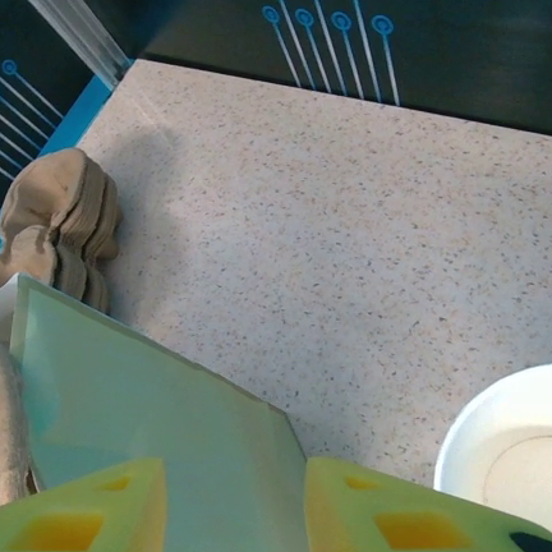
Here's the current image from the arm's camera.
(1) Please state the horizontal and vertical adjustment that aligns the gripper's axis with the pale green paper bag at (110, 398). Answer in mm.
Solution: 44 mm to the left, 42 mm down.
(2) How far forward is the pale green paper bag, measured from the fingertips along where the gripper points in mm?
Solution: 78 mm.
